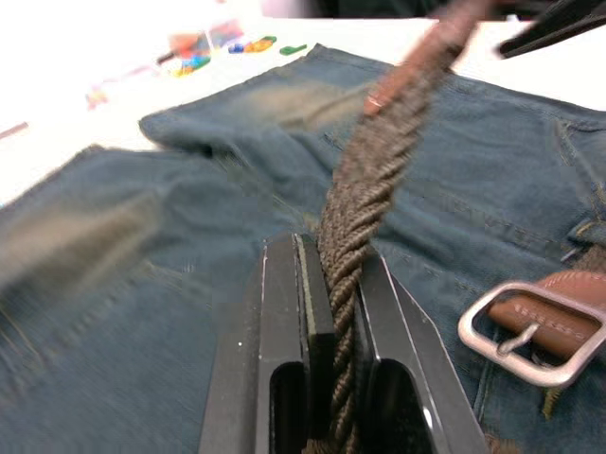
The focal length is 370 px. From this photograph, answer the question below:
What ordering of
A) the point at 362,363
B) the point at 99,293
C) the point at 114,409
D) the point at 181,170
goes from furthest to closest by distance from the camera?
1. the point at 181,170
2. the point at 99,293
3. the point at 114,409
4. the point at 362,363

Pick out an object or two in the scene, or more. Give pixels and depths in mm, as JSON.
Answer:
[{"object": "buckle", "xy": [515, 317], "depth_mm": 157}, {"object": "belt", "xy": [365, 190], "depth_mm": 71}]

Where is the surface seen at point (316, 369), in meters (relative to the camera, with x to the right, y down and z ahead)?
(0.003, 0.024, 0.061)

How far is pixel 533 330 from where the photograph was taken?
0.490 feet

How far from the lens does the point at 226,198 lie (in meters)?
0.297

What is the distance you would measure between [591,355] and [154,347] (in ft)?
0.660

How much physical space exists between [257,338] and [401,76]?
0.196 ft

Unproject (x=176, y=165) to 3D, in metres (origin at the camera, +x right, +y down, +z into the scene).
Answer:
(-0.114, -0.056, 0.349)

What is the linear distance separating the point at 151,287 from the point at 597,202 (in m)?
0.282

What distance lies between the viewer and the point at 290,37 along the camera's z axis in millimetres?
656

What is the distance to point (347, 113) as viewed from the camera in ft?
1.225

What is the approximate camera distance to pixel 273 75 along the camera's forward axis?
50.7 cm

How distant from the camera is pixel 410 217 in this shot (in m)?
0.244

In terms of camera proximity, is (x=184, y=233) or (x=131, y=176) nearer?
(x=184, y=233)

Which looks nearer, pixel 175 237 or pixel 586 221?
pixel 586 221

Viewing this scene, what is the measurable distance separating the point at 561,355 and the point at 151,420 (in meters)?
0.181

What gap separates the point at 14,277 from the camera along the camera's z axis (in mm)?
262

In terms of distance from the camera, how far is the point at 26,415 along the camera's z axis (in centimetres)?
19.0
